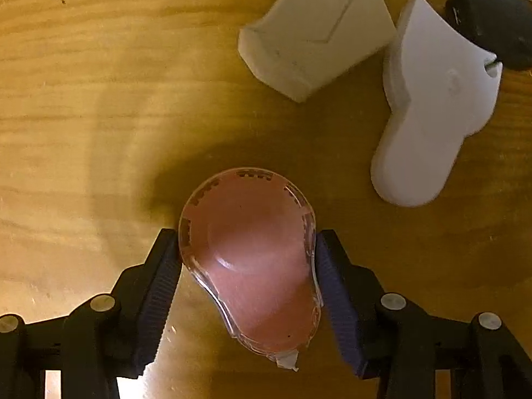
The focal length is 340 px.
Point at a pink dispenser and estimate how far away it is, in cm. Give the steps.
Pixel: (252, 259)
Opposite edges: (193, 274), (314, 264)
Span in pixels = sqrt((314 - 193)^2 + (274 - 264)^2) = 121 px
Actual span: about 4.0 cm
Depth = focal length * actual span / span in pixels = 340 * 4.0 / 121 = 11.2 cm
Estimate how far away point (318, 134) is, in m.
0.13
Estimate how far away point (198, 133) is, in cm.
12.9
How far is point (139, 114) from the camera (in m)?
0.13
